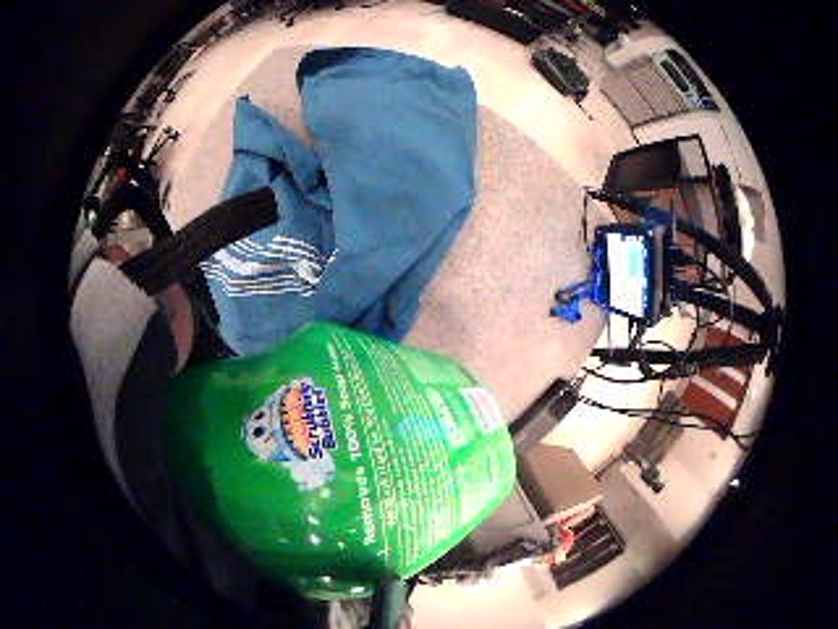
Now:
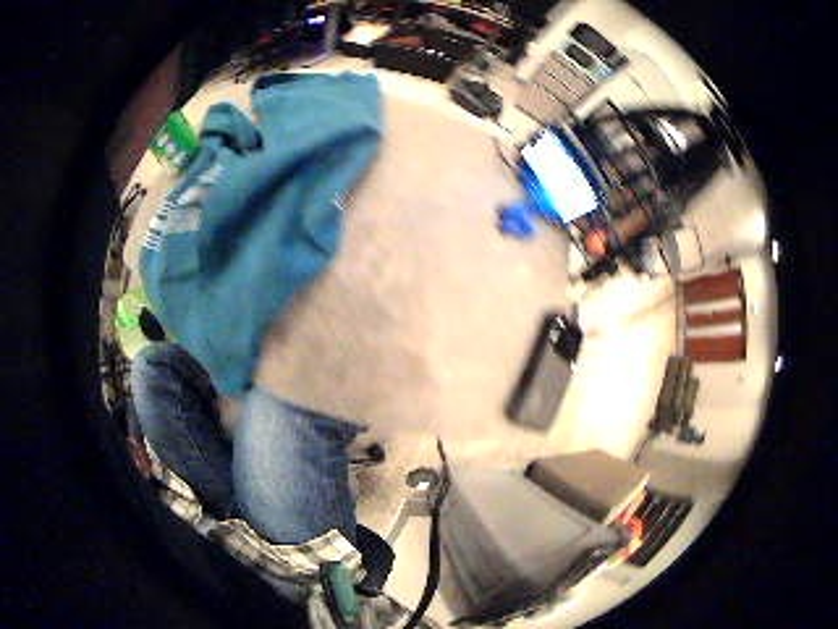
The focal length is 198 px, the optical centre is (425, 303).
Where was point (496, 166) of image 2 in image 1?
[574, 240]
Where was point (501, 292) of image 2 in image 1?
[530, 364]
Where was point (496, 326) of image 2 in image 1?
[517, 386]
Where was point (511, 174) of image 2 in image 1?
[584, 254]
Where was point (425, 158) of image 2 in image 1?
[510, 229]
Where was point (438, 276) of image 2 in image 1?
[488, 352]
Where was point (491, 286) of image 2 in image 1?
[524, 360]
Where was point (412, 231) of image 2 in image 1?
[478, 314]
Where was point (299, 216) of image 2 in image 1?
[383, 307]
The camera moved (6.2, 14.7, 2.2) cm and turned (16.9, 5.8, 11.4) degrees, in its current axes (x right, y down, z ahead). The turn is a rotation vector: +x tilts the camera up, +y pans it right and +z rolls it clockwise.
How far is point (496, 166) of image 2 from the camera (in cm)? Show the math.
Same point in image 1: (574, 240)
Lens distortion: too large to triangulate
Estimated depth: about 23.7 cm
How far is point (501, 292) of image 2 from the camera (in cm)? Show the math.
Same point in image 1: (530, 364)
Lens distortion: too large to triangulate
Estimated depth: about 22.1 cm
